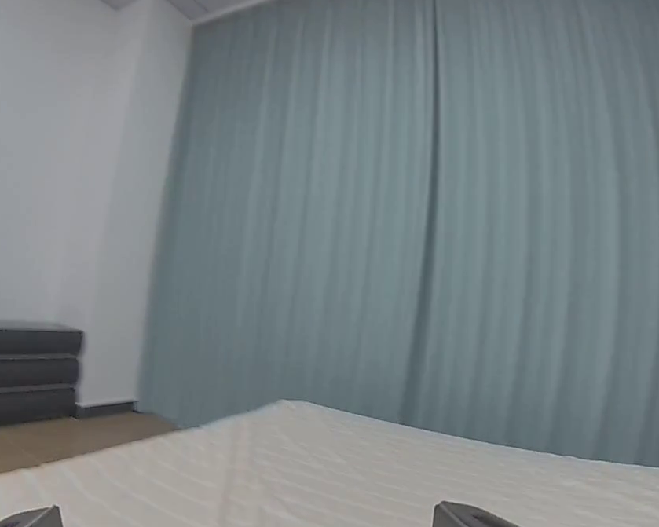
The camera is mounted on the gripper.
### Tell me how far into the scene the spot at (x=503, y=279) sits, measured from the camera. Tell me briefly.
1.83 m from the camera.

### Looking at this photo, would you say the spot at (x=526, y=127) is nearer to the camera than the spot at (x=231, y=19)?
Yes.

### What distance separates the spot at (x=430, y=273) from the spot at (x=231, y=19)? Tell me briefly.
Looks like 2.25 m.

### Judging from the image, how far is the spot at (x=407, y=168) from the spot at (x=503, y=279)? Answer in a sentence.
It comes to 0.71 m.

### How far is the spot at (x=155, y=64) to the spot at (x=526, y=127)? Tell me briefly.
2.27 m

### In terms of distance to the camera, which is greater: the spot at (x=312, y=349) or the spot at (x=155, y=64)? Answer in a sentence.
I think the spot at (x=155, y=64).

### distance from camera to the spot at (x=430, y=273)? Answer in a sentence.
The spot at (x=430, y=273) sits about 1.96 m away.

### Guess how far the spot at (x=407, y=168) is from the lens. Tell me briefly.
Roughly 2.07 m.

